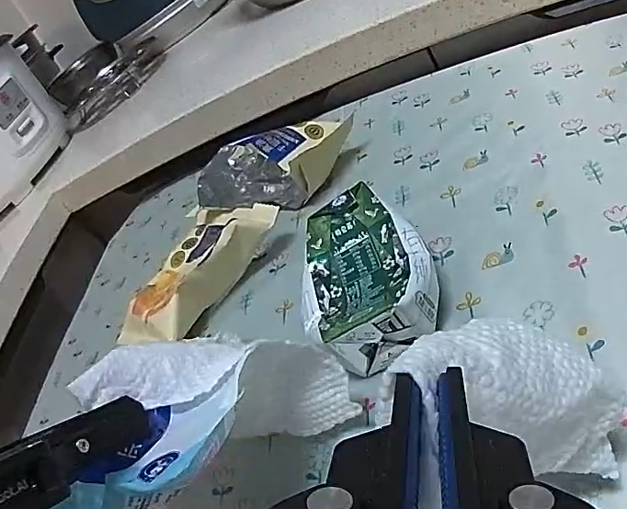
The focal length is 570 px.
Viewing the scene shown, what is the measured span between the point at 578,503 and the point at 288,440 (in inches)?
9.89

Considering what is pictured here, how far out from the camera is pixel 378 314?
27.2 cm

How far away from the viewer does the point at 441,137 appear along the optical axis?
42.4cm

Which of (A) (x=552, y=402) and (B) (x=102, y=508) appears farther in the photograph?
(B) (x=102, y=508)

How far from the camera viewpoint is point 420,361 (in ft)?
0.486

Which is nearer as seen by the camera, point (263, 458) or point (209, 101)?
point (263, 458)

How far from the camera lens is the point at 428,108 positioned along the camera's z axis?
1.529 ft

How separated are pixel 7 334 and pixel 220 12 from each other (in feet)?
2.042

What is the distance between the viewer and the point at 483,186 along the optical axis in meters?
0.357

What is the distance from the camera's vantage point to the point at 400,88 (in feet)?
1.707

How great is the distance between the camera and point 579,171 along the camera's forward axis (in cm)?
31.9

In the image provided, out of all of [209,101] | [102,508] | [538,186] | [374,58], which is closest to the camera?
[102,508]

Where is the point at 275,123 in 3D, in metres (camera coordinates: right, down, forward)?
(-0.042, -0.135, 0.585)

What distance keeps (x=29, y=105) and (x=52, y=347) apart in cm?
36.3

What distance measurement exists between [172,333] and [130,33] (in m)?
0.704

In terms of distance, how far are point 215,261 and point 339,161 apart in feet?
0.473

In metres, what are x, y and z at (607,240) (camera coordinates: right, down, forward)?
(0.154, -0.008, 0.273)

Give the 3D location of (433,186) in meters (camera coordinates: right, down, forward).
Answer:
(0.083, -0.048, 0.389)

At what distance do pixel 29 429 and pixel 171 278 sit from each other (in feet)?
0.757

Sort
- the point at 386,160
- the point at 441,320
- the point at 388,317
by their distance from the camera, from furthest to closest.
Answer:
the point at 386,160
the point at 441,320
the point at 388,317

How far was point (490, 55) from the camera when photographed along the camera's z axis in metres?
0.477

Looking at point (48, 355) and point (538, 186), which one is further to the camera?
point (48, 355)

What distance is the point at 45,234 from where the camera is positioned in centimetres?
67.2
